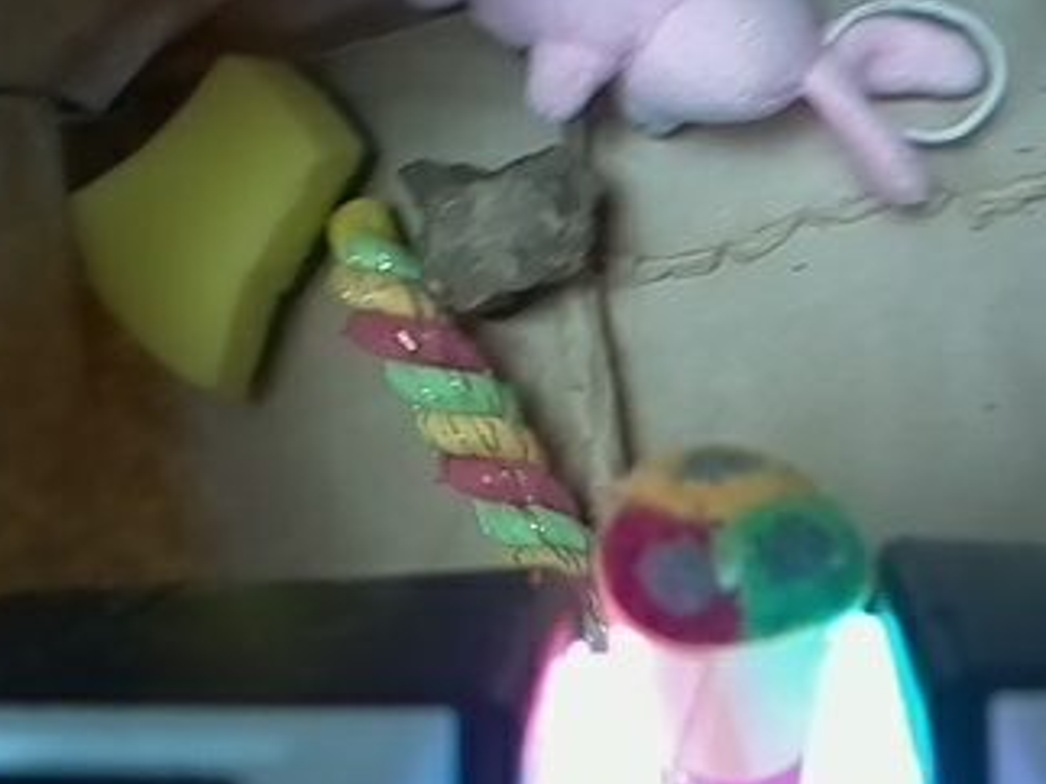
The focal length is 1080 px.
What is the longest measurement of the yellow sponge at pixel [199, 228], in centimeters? 6 cm
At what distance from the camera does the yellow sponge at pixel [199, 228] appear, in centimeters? 19 cm
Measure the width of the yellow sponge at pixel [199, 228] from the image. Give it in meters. 0.04 m
